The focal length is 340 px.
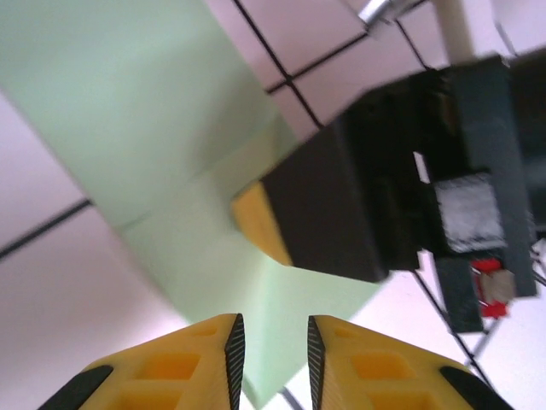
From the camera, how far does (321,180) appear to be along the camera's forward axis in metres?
0.11

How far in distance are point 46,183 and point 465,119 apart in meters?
0.14

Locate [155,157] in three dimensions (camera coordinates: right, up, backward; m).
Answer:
(-0.051, 0.022, -0.149)

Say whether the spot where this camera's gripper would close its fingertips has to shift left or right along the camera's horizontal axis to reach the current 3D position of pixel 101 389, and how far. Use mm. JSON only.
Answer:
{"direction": "left", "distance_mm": 30}

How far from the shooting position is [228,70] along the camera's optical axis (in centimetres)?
16.8

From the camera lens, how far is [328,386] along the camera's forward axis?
0.215 ft

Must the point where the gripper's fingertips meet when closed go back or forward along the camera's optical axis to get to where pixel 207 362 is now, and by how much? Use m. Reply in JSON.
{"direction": "back", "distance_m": 0.028}

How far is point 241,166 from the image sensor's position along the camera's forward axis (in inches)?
6.46

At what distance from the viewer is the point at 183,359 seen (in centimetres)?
7.0

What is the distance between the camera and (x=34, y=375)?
0.399 ft

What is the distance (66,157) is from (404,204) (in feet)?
0.43

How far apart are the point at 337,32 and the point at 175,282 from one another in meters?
0.17

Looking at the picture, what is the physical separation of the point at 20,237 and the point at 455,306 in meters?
0.15

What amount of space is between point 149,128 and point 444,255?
0.413ft

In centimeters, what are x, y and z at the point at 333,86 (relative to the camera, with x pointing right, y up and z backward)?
(3.5, 6.9, -19.3)

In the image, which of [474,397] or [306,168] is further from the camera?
[306,168]

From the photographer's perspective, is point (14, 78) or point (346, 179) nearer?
point (346, 179)

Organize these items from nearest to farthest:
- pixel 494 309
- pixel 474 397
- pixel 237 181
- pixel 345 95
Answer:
1. pixel 474 397
2. pixel 494 309
3. pixel 237 181
4. pixel 345 95

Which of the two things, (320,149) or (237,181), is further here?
(237,181)

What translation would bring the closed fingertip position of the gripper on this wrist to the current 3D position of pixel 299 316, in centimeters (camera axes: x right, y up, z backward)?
(1.3, -1.9, -7.2)

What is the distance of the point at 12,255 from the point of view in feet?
0.41

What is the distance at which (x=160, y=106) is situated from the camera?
0.15 m

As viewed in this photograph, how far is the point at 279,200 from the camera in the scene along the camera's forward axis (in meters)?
0.12

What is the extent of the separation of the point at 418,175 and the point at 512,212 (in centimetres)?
3.4

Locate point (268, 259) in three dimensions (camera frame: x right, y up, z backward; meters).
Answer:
(-0.002, -0.025, -0.163)

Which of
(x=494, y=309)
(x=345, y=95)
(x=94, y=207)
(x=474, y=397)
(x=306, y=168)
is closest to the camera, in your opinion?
(x=474, y=397)

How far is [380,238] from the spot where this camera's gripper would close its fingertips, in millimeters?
47
